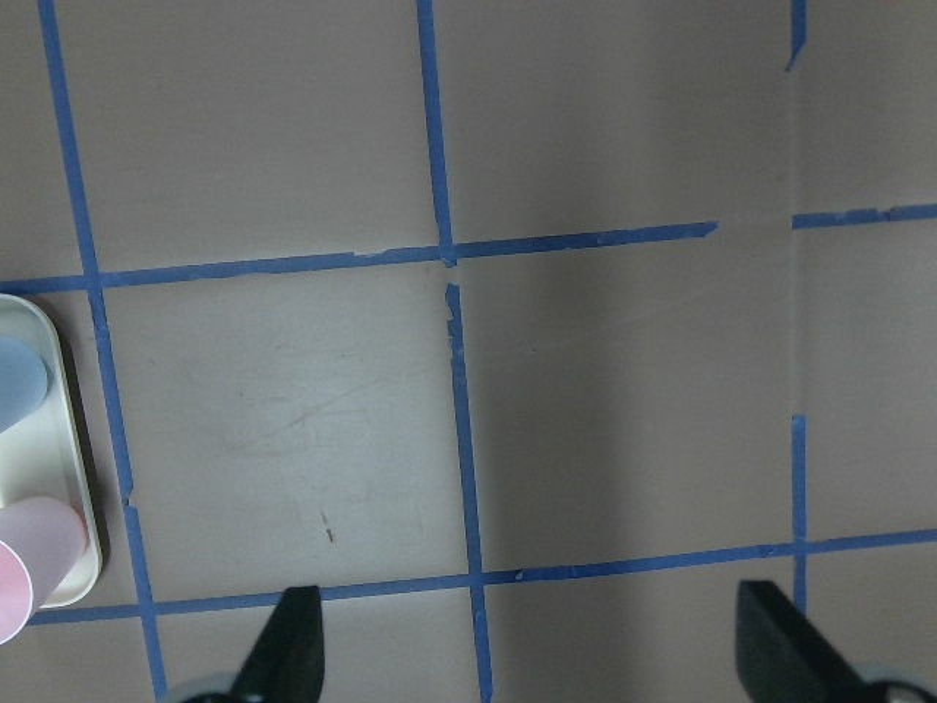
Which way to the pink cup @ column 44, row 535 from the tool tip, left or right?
Left
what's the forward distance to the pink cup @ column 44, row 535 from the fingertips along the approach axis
Approx. 0.263 m
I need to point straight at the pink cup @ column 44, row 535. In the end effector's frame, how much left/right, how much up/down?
0.289 m left, 0.089 m down
